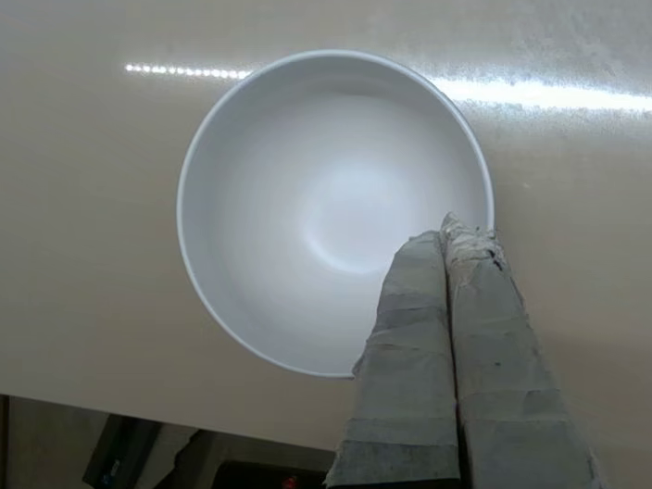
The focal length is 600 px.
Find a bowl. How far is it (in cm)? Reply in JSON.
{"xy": [332, 164], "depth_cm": 26.2}
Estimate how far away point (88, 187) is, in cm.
28.7
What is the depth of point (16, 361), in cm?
30.5
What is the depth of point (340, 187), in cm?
26.3
